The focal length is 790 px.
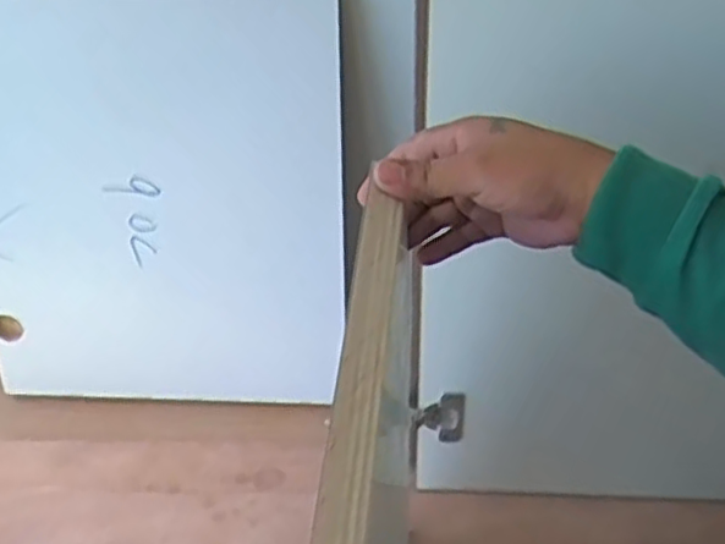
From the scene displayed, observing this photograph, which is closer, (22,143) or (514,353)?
(514,353)

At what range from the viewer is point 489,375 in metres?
0.73

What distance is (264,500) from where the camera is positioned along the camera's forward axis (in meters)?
0.83

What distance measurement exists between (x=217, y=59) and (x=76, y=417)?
0.47m

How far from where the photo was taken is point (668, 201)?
1.375 feet

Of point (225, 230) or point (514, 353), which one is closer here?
point (514, 353)

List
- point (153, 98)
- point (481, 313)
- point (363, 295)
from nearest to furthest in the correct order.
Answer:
1. point (363, 295)
2. point (481, 313)
3. point (153, 98)

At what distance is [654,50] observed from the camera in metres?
0.66

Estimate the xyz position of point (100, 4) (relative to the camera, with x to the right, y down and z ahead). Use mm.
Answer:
(-236, -241, 703)

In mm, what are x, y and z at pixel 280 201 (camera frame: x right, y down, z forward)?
(-81, -70, 781)

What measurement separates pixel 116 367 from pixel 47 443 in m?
0.11

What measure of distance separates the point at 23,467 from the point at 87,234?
0.861ft

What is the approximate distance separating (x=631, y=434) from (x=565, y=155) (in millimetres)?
380

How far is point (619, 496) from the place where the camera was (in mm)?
801

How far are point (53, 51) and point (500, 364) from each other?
50.2 cm

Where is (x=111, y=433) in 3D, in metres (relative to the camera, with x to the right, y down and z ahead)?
(-0.288, 0.185, 0.921)

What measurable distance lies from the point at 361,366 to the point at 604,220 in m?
0.15

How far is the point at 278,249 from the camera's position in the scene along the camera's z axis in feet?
2.67

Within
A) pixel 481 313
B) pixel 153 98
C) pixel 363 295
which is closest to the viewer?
pixel 363 295

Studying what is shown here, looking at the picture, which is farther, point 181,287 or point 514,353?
point 181,287

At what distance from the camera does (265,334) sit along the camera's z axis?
87.0cm

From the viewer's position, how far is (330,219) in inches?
30.99

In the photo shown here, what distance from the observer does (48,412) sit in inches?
36.55
